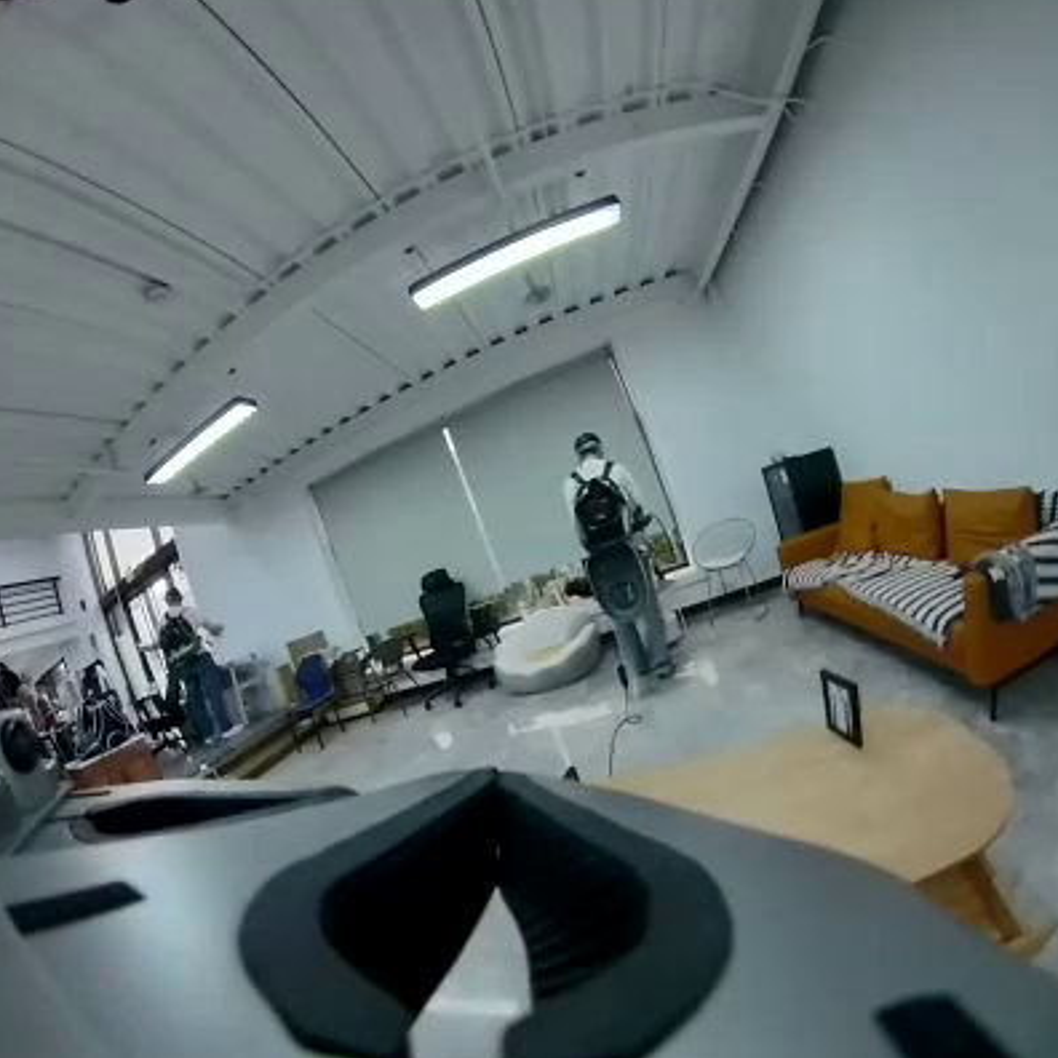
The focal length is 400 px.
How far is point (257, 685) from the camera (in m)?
4.271
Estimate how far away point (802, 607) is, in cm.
250.4
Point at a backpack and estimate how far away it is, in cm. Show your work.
Pixel: (599, 503)
Opposite edges: (592, 478), (610, 542)
Size in pixels = sqrt((610 - 592)^2 + (542 - 478)^2) = 66 px
Real size ≈ 39.9 cm
Distance = focal length * real size / size in pixels = 400 * 39.9 / 66 = 241.8 cm
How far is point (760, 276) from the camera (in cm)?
213.0
